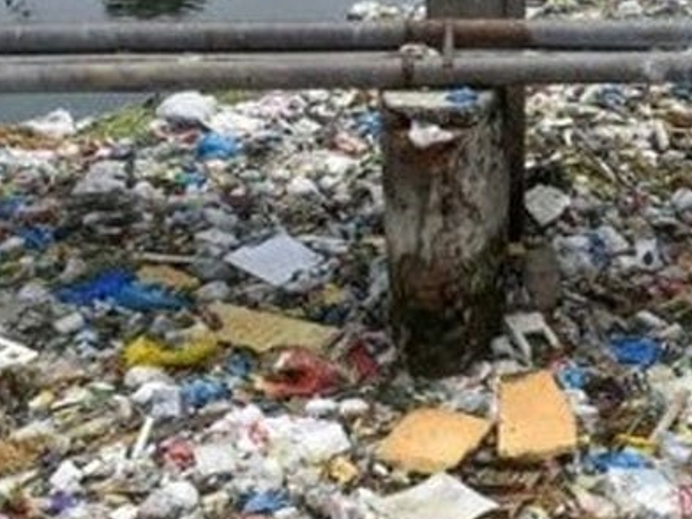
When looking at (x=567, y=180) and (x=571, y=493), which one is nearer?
(x=571, y=493)

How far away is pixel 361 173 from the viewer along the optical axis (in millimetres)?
9203

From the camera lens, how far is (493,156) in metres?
6.76

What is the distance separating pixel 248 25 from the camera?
7.13 metres

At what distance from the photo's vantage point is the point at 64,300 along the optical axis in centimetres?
781

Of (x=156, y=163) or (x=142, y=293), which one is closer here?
(x=142, y=293)

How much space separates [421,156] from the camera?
21.5 feet

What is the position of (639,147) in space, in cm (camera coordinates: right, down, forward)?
(180, -68, 935)

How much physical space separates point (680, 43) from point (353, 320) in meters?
2.02

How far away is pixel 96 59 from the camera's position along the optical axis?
694cm

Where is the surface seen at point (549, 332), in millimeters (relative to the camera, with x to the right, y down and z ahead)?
(934, 336, 7072)

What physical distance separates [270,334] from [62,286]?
51.1 inches

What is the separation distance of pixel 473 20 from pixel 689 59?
113 centimetres

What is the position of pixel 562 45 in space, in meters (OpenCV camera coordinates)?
(0.96, -0.95, 6.77)

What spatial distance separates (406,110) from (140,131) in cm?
398

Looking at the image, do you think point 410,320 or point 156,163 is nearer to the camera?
point 410,320

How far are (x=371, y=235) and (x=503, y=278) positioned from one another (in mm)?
1221

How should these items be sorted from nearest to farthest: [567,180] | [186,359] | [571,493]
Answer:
[571,493] < [186,359] < [567,180]

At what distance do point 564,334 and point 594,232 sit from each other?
1.17 m

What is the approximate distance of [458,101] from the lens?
21.6 feet

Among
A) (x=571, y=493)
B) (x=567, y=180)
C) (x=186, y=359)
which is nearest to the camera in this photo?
(x=571, y=493)

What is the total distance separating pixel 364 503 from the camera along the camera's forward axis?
19.6ft

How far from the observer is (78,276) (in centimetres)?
808
